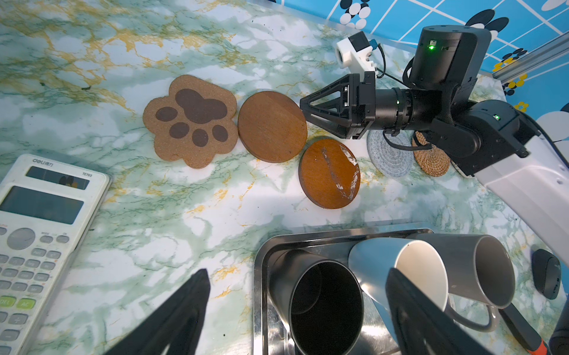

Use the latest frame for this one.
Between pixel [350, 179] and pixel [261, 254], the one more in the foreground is pixel [261, 254].
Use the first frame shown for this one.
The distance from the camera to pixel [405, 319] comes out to 79 millimeters.
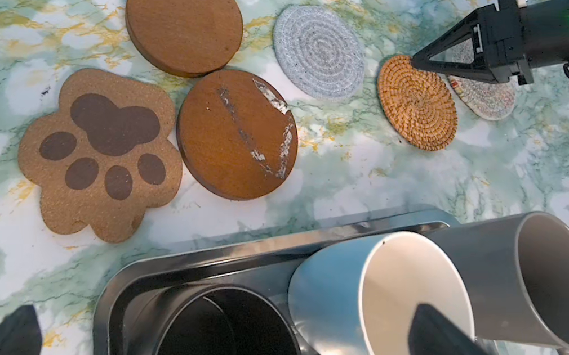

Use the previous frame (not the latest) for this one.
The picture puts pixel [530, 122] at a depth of 228 millimeters.
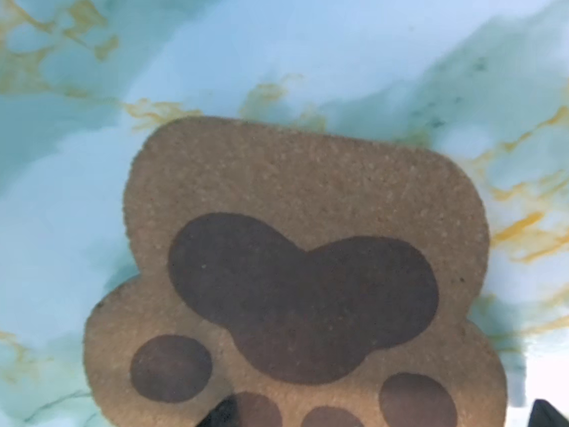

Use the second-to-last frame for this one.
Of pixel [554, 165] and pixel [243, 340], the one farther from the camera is pixel [554, 165].
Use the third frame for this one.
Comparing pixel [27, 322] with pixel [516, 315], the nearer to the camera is pixel [516, 315].
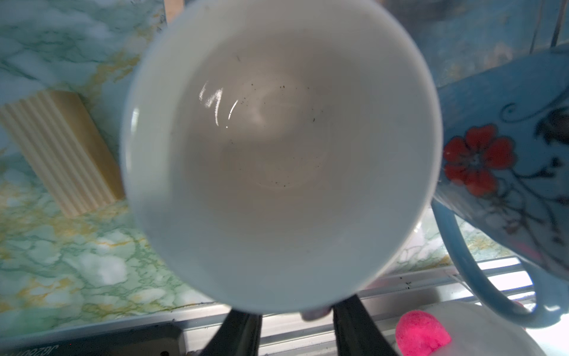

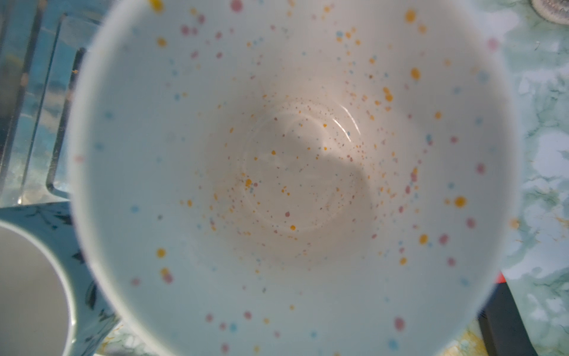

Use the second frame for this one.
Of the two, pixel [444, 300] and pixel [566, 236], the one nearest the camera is pixel [444, 300].
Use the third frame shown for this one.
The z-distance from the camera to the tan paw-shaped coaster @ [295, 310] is 90 millimeters.
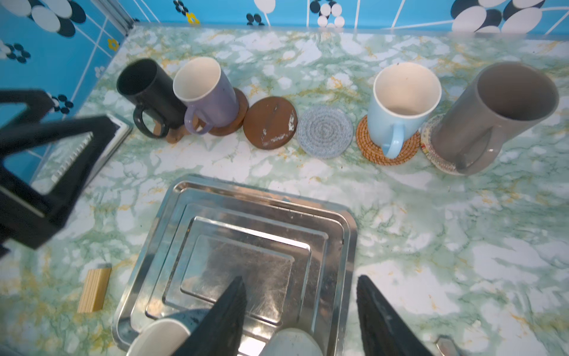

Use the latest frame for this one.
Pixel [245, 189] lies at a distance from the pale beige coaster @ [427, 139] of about 321 millimeters.
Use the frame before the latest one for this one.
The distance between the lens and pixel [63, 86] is 181 millimeters.
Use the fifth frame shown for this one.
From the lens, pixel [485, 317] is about 188 millimeters away.
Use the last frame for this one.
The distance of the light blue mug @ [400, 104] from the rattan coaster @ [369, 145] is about 75 millimeters.
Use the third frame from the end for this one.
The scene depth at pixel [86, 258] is 133 millimeters.
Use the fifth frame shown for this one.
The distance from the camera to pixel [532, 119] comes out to 198 millimeters.
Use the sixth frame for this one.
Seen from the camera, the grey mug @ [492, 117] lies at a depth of 222 millimeters.
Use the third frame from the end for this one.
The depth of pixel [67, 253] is 130 millimeters.
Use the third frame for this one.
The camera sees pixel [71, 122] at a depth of 105 millimeters.
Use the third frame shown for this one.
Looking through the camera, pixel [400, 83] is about 77 millimeters away.
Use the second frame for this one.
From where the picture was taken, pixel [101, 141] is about 268 millimeters away.
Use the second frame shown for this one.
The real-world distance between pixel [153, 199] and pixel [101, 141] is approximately 58 millimeters.
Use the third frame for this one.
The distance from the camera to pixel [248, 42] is 86 millimeters.
